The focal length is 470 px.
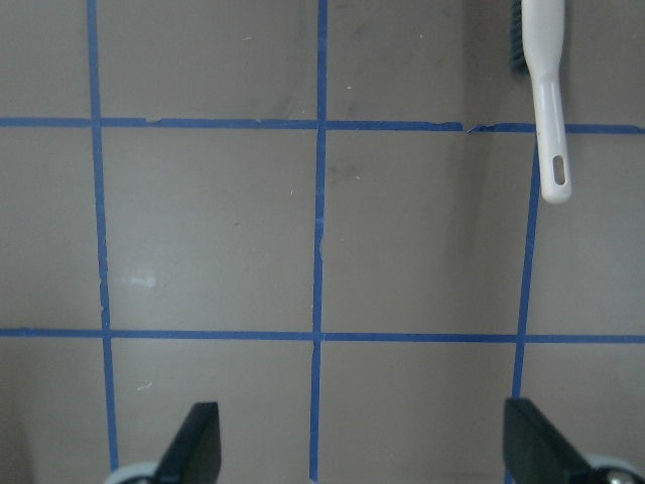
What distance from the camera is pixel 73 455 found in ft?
1.847

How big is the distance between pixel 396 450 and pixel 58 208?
48.0 centimetres

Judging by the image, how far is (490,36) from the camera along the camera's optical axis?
491 millimetres

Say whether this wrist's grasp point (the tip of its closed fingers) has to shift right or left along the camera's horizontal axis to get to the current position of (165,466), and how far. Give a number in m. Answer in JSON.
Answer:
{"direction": "left", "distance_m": 0.050}

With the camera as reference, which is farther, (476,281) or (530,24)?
(476,281)

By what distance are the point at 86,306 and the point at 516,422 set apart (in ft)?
1.697

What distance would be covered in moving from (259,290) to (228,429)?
174mm

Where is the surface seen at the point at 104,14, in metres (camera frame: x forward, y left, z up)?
(0.488, 0.230, 0.240)

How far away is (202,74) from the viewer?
1.631ft

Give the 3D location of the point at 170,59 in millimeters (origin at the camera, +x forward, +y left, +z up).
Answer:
(495, 162, 195)

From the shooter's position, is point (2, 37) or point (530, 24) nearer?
point (530, 24)

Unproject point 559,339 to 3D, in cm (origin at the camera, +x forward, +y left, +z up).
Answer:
(54.1, -27.3, -11.1)

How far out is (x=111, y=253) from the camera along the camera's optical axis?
0.526 m

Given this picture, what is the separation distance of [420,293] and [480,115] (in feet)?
0.675

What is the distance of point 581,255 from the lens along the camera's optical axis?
0.526m

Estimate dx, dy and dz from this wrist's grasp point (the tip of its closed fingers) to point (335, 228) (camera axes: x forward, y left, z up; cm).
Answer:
(36.1, 0.0, 7.5)

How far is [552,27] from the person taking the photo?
0.440m

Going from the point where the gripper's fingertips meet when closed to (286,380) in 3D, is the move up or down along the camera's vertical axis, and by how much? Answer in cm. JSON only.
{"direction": "down", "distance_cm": 10.3}

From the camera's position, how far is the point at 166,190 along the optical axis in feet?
1.692

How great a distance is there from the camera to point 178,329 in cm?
53.9

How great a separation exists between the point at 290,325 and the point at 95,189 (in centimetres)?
26.5

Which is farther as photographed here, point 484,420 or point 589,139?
point 484,420

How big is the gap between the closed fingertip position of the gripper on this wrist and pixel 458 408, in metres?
0.442

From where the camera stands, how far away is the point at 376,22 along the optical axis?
0.489 m
